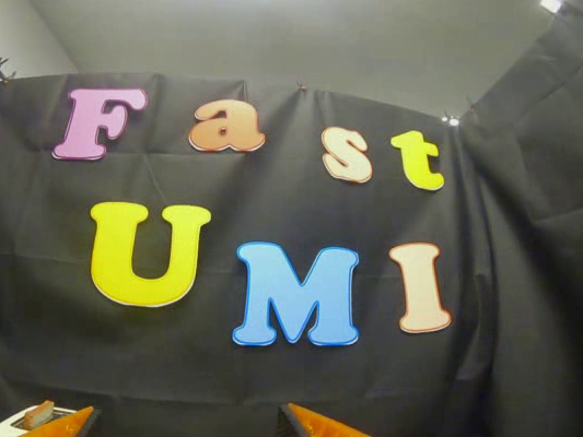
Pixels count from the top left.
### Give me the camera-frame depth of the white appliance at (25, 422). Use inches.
It's roughly 14.3 in from the lens.

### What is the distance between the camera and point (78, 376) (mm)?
Depth: 635 mm.

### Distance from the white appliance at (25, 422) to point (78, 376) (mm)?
Close to 284 mm.

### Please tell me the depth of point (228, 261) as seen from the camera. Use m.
0.847 m or so.

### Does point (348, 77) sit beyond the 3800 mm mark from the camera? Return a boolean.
False

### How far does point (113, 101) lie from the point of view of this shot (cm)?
Roughly 96.2 cm from the viewpoint.

